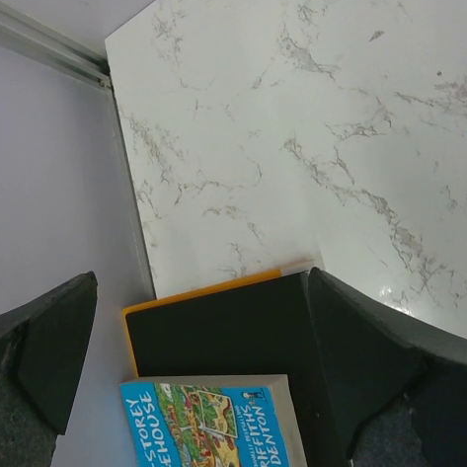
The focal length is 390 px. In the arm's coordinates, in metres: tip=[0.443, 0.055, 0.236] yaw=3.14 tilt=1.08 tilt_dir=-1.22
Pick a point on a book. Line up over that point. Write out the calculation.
Book: at (190, 422)
Going straight down, the gripper lands at: (343, 271)
Gap right in the picture ≈ -0.139 m
Gap up in the picture ≈ -0.143 m
Picture right, in the arm's axes = (cos(yaw), sin(yaw)) = (cos(3.14), sin(3.14)) = (-1.000, 0.002)
Picture up, in the arm's axes = (-sin(yaw), cos(yaw)) = (-0.002, -1.000)
Move = gap right * picture right + gap up * picture up = -0.139 * (-1.000, 0.002) + (-0.143) * (-0.002, -1.000) = (0.139, 0.143) m
Goal = tip + move = (0.443, 0.055) + (0.139, 0.143) = (0.582, 0.198) m
Distance to move = sqrt(0.139^2 + 0.143^2) = 0.199 m
Lined up before moving (within 0.02 m)? 0.199 >= 0.02, so no
